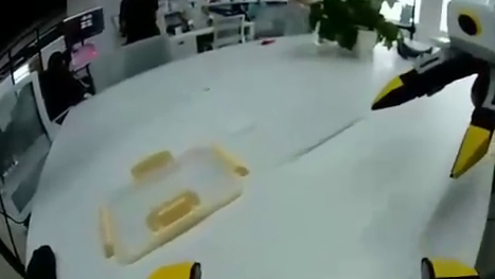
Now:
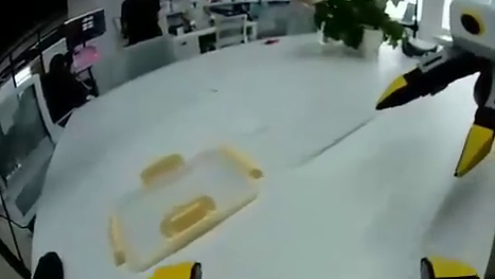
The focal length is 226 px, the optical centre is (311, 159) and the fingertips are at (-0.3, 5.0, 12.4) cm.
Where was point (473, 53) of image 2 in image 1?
[470, 54]
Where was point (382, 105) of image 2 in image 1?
[377, 105]
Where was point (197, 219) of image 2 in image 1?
[183, 213]
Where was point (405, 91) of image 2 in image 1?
[401, 92]
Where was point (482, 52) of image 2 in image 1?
[480, 53]
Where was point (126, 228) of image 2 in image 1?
[117, 222]
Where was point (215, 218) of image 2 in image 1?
[200, 213]
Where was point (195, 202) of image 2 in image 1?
[181, 197]
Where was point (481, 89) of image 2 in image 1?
[478, 90]
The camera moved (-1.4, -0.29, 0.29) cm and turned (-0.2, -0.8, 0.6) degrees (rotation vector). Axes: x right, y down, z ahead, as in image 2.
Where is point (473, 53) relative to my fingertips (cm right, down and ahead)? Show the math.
Match in image 1: (470, 54)
Lens distortion: too large to triangulate
Depth by eye ~ 18.9 cm
Right of the camera ~ 18.7 cm
Down from the camera ~ -12.3 cm
Offset = (right, down, depth) - fingertips = (18.7, -12.3, 18.9) - (-0.3, 5.0, 12.4) = (19.0, -17.3, 6.5) cm
Would closing now pinch that exact spot? no
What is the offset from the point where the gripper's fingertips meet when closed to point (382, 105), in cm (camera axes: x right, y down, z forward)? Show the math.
Match in image 1: (377, 105)
Lens distortion: too large to triangulate
Depth by eye ~ 24.9 cm
Right of the camera ~ 8.2 cm
Down from the camera ~ -6.3 cm
Offset = (right, down, depth) - fingertips = (8.2, -6.3, 24.9) - (-0.3, 5.0, 12.4) = (8.5, -11.3, 12.5) cm
Would closing now pinch that exact spot? no
